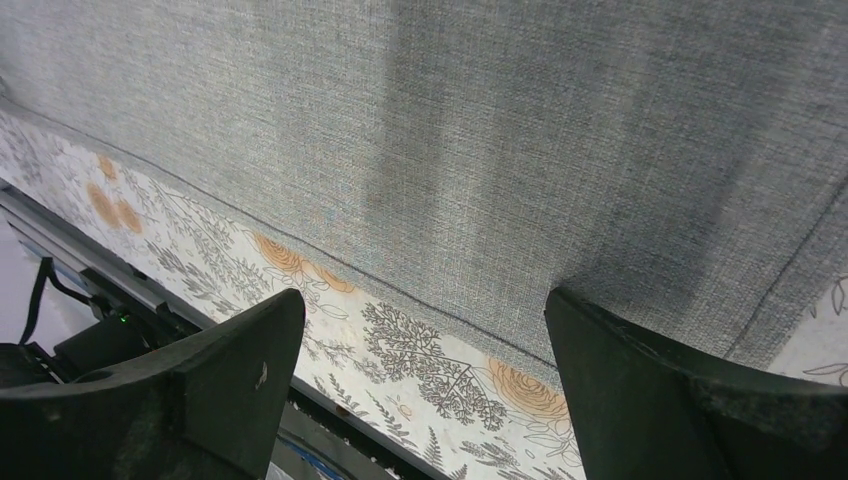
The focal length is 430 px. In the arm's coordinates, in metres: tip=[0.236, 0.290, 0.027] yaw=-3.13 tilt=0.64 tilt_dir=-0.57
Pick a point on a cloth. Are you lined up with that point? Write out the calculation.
Cloth: pixel (490, 150)
Where the gripper would land if lowered vertically: (460, 263)
Offset right in the picture ≈ 0.010 m
Offset up in the picture ≈ 0.047 m
Picture right, in the arm's axes = (cos(yaw), sin(yaw)) = (cos(-3.13), sin(-3.13)) = (-1.000, -0.012)
Picture up, in the arm's axes = (-sin(yaw), cos(yaw)) = (0.012, -1.000)
Move = offset right * picture right + offset up * picture up = 0.010 * (-1.000, -0.012) + 0.047 * (0.012, -1.000) = (-0.009, -0.047) m
New position = tip + move = (0.236, 0.290) + (-0.009, -0.047) = (0.227, 0.243) m
Distance to move = sqrt((-0.009)^2 + (-0.047)^2) = 0.048 m
Lined up (within 0.02 m)? 0.048 >= 0.02, so no
